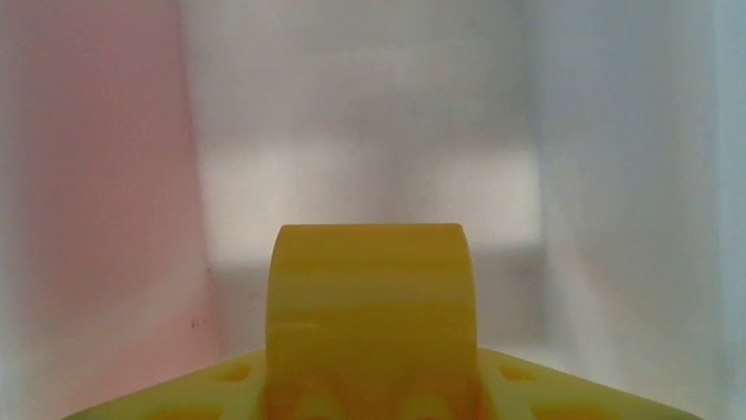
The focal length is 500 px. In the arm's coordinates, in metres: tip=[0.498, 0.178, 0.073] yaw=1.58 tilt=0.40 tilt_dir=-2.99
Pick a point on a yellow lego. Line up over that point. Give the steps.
Yellow lego: at (373, 392)
Going straight down, the gripper lands at: (372, 373)
Error right in the image ≈ 0.001 m
Error up in the image ≈ 0.005 m, after correcting for the viewing angle (in raw pixels, the point is below the landing spot)
Image right, in the arm's axes = (cos(yaw), sin(yaw)) = (cos(1.58), sin(1.58)) = (-0.009, 1.000)
Image up, in the arm's axes = (-sin(yaw), cos(yaw)) = (-1.000, -0.009)
Move = error right · image right + error up · image up = 0.001 · (-0.009, 1.000) + 0.005 · (-1.000, -0.009) = (-0.005, 0.001) m
Target = tip + move = (0.498, 0.178) + (-0.005, 0.001) = (0.493, 0.179) m
Distance to move = √((-0.005)² + 0.001²) = 0.005 m
Lined up before the move (within 0.02 m)? 0.005 < 0.02, so yes
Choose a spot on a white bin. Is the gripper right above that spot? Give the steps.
White bin: at (205, 60)
Going straight down, the gripper lands at: (372, 373)
Error right in the image ≈ -0.051 m
Error up in the image ≈ 0.068 m
Image right, in the arm's axes = (cos(yaw), sin(yaw)) = (cos(1.58), sin(1.58)) = (-0.009, 1.000)
Image up, in the arm's axes = (-sin(yaw), cos(yaw)) = (-1.000, -0.009)
Move = error right · image right + error up · image up = -0.051 · (-0.009, 1.000) + 0.068 · (-1.000, -0.009) = (-0.068, -0.052) m
Target = tip + move = (0.498, 0.178) + (-0.068, -0.052) = (0.430, 0.126) m
Distance to move = √((-0.068)² + (-0.052)²) = 0.086 m
Lined up (within 0.02 m)? 0.086 ≥ 0.02, so no
